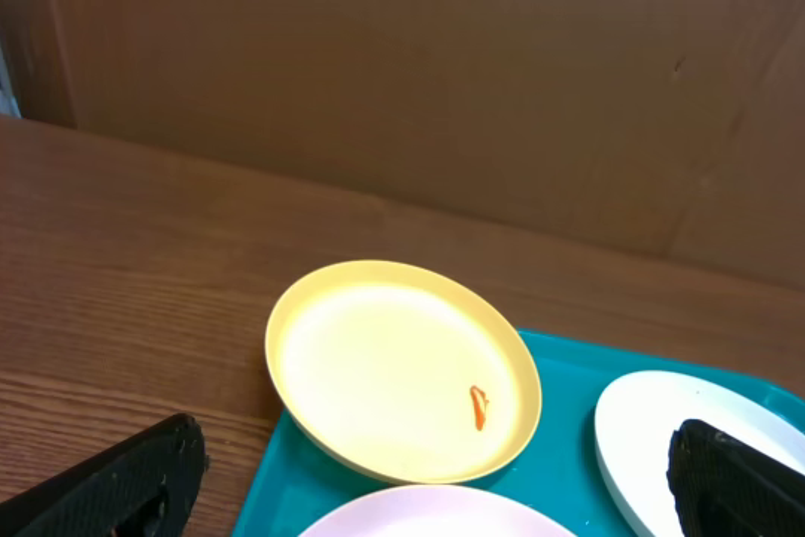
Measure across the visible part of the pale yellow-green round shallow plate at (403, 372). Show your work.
True size ≈ 17.8 cm
Edges: (270, 372), (535, 372)
Apparent size = 535 − 270 = 265 px
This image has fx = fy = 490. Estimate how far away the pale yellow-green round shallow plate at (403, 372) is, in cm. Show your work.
Distance from the camera = focal length × true size ÷ apparent size = 490 × 17.8 ÷ 265 = 32.9 cm
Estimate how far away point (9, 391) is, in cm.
26.6
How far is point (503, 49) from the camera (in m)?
0.524
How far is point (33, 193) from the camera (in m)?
0.442
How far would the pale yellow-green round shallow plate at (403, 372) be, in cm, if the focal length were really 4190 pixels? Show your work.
Distance from the camera = focal length × true size ÷ apparent size = 4190 × 17.8 ÷ 265 = 281.4 cm
